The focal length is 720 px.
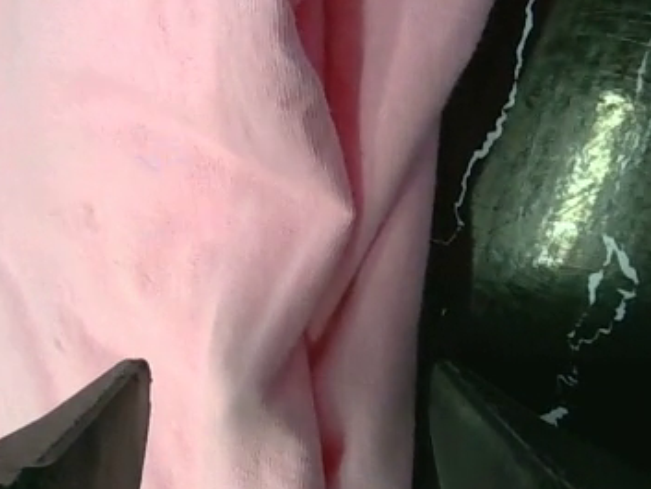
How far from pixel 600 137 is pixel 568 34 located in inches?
0.72

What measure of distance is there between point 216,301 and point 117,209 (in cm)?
4.4

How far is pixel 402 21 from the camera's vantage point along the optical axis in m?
0.123

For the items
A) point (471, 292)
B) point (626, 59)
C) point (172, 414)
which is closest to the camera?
point (626, 59)

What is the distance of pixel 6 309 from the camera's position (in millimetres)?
255

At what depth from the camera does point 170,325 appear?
17.5 cm

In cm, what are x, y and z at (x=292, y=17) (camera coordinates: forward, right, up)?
(11.8, -0.5, 3.6)

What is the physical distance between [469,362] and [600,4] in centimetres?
7.0

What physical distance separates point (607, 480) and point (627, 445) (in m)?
0.047

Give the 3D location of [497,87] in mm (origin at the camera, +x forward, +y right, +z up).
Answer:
(136, 31, 29)

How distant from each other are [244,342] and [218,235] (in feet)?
0.081

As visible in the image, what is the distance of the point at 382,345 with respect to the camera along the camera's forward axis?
0.142 m

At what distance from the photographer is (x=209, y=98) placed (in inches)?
5.37

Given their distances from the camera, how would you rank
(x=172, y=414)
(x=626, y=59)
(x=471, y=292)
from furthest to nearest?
1. (x=172, y=414)
2. (x=471, y=292)
3. (x=626, y=59)

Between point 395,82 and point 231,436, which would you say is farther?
point 231,436

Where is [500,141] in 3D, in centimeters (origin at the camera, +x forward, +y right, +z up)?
(13.6, 3.2, 1.9)

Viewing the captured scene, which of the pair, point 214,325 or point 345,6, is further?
point 214,325

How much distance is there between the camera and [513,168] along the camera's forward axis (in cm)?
13.5

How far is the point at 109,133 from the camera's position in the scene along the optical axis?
0.176 metres

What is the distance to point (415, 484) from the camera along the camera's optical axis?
0.527 feet

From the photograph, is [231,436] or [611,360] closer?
[611,360]

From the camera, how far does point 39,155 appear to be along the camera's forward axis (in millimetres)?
211

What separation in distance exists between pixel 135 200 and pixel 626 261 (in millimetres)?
111
